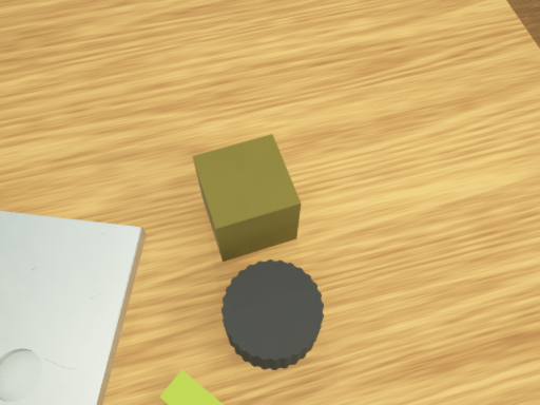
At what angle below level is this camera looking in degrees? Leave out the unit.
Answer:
62
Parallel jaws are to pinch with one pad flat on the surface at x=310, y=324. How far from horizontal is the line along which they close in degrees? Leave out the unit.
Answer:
90
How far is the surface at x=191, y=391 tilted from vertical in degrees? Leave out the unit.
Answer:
90
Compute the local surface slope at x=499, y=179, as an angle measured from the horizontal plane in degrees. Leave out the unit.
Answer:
0
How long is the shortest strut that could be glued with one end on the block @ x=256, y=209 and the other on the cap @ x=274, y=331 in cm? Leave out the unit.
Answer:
1.5
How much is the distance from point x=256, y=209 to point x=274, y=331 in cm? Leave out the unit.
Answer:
5.4
